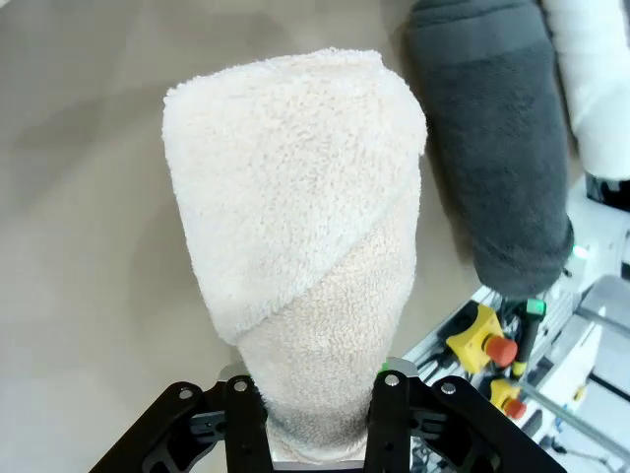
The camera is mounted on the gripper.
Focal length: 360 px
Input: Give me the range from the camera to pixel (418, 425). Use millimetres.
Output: 95
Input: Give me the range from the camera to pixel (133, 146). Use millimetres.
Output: 146
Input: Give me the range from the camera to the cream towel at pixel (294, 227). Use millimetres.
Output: 72
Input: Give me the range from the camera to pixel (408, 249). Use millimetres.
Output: 84
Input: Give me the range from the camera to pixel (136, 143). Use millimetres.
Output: 146
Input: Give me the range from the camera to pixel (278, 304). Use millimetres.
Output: 80
